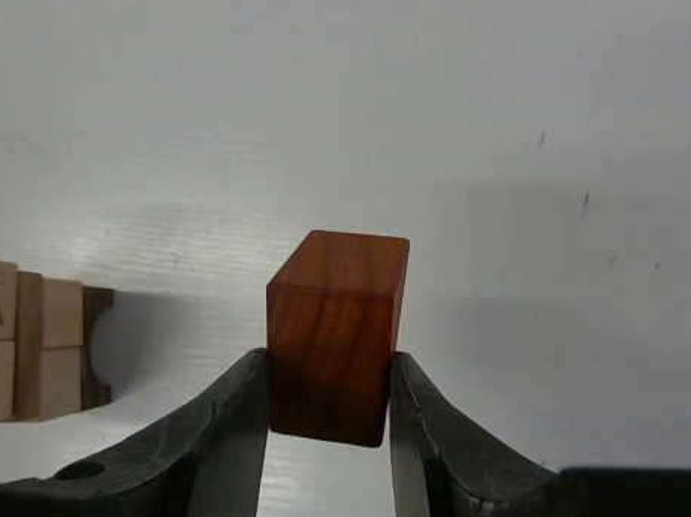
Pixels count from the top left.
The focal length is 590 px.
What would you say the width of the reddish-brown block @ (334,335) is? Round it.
0.03 meters
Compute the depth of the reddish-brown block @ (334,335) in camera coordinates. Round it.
0.14 meters
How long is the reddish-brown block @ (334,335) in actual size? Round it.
0.06 meters
